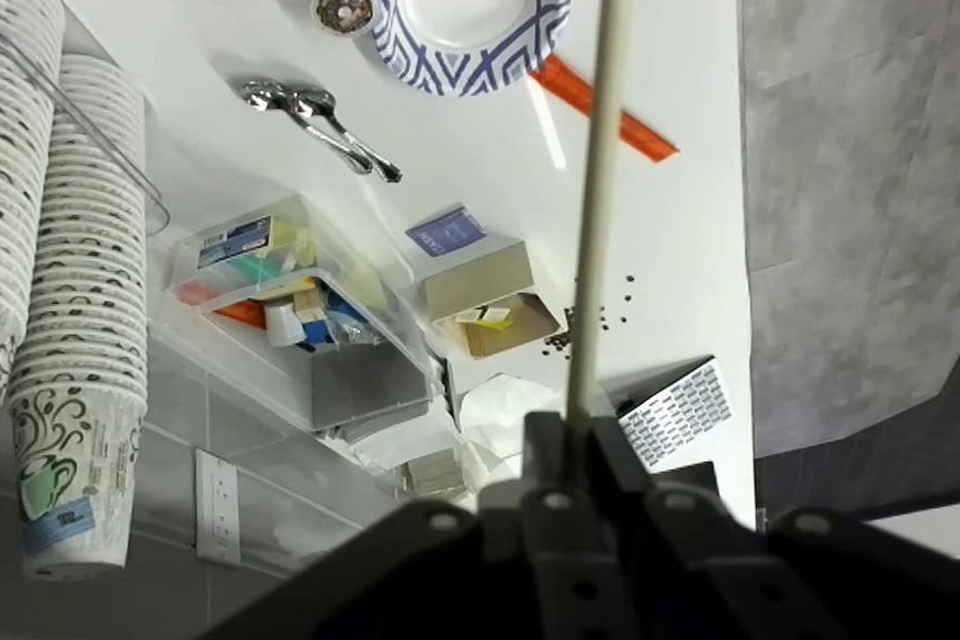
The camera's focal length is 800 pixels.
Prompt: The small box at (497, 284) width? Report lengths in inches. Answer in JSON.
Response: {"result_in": 6}

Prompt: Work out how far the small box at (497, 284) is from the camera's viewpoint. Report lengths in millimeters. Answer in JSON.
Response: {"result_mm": 912}

